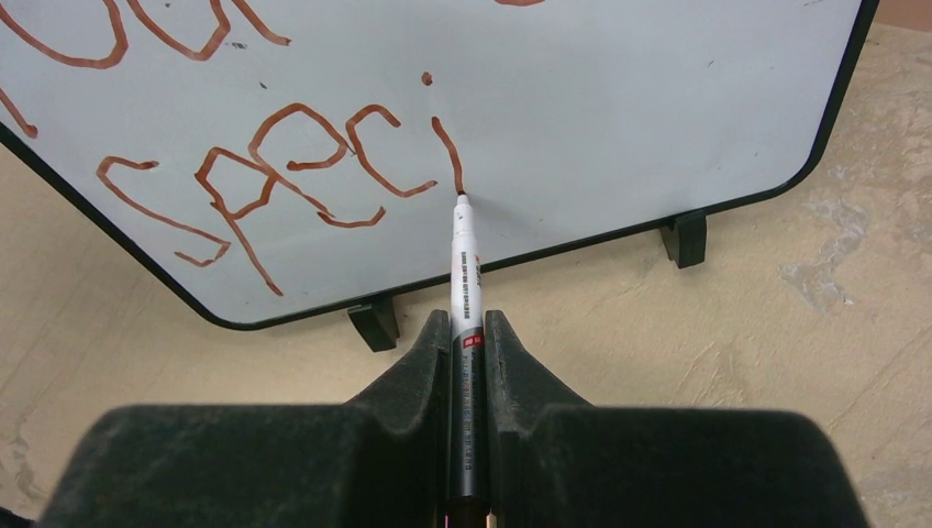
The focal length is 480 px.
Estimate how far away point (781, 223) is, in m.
0.244
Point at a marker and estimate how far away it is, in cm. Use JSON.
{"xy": [464, 325], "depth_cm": 12.7}
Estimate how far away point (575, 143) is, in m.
0.185
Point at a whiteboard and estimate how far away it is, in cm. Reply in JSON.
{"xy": [266, 131], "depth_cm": 17.0}
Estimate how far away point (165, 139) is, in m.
0.168
